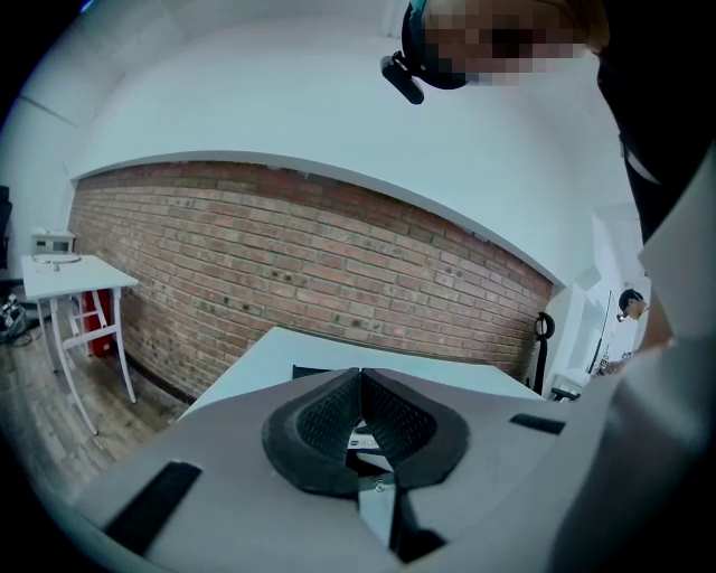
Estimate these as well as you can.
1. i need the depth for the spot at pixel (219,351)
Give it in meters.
Approximately 0.655 meters.
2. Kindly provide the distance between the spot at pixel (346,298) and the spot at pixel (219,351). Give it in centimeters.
Around 68.1 centimeters, point to point.
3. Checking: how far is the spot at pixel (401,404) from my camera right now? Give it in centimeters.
Approximately 6.8 centimeters.
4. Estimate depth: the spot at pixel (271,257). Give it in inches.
The depth is 25.9 inches.
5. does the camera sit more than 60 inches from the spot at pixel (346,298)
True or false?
false
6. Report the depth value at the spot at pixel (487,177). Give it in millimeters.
Approximately 605 millimeters.
